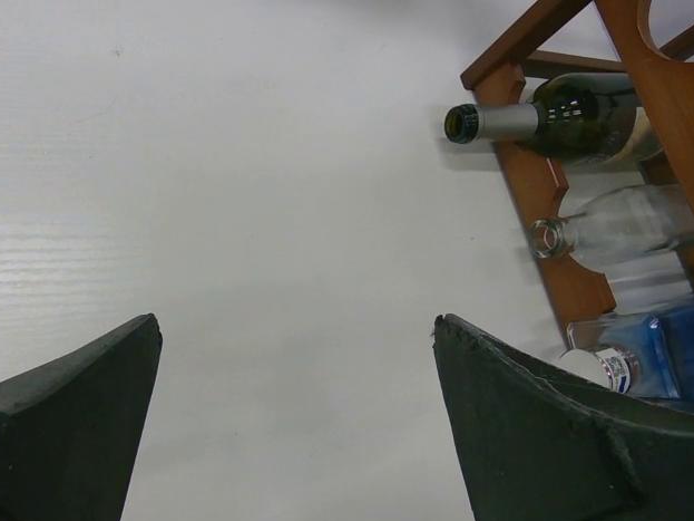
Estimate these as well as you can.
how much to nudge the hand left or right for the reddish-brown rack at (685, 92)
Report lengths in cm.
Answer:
Roughly 23 cm right.
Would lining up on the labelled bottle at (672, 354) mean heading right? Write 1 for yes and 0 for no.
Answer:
1
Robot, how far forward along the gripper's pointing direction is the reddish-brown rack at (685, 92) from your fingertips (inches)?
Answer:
The reddish-brown rack at (685, 92) is 7 in ahead.
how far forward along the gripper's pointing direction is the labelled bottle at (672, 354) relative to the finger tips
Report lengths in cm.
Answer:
Estimated 6 cm.
